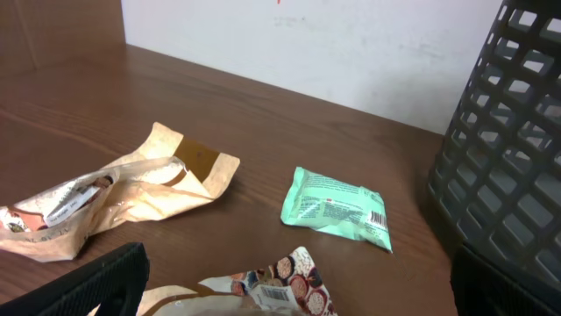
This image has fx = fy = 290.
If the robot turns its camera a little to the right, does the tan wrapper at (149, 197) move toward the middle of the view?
no
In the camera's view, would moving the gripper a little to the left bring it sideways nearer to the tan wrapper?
yes
